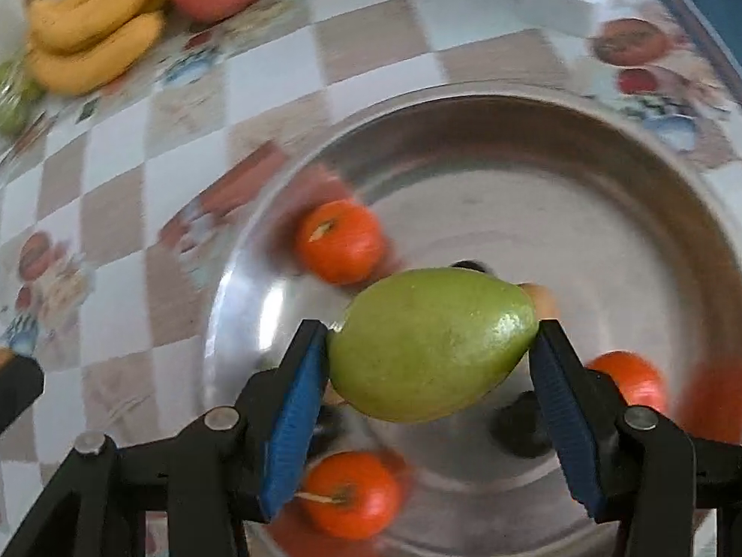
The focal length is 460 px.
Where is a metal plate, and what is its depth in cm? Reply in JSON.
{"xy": [530, 182], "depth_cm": 21.2}
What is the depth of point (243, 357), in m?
0.19
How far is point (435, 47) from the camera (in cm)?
26.0
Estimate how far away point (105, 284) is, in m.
0.24
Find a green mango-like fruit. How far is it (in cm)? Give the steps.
Location: (421, 341)
Edges: (329, 352), (533, 336)
Size in pixels = √((533 − 329)² + (352 − 336)²) = 205 px
Real size ≈ 5.0 cm
Distance from the camera = focal length × real size ÷ size in pixels = 460 × 5.0 ÷ 205 = 11.2 cm
